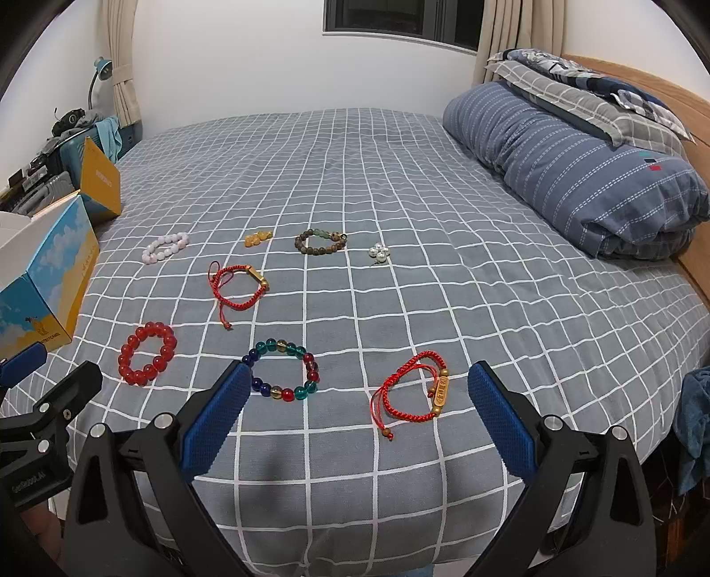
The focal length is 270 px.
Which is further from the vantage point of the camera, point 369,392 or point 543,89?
point 543,89

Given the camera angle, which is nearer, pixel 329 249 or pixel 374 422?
pixel 374 422

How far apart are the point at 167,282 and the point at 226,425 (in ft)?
0.892

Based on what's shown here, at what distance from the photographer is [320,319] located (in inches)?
9.92

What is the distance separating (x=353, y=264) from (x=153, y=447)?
28.0cm

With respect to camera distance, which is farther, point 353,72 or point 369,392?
point 353,72

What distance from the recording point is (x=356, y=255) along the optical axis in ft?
1.075

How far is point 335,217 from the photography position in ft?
1.306

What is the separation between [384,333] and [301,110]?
1158 millimetres

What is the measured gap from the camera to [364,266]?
1.022 feet

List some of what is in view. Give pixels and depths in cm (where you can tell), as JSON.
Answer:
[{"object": "small amber charm", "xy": [256, 239], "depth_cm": 33.8}, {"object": "brown bead bracelet", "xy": [320, 241]}, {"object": "pale pink bead bracelet", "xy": [165, 247]}, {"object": "multicoloured bead bracelet", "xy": [284, 369]}, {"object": "gold bar", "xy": [256, 277], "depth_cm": 27.6}, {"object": "gold tag", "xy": [441, 391], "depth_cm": 19.8}]

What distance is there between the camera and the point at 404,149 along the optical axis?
77.0 centimetres

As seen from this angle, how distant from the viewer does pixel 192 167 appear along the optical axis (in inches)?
25.28

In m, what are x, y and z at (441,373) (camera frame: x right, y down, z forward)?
(0.066, 0.070, 0.213)

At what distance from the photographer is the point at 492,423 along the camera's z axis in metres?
0.085

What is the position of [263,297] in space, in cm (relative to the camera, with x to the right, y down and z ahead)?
(-10.0, 0.8, 26.6)

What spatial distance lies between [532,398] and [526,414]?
16.4 centimetres

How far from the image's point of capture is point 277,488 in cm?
13.8
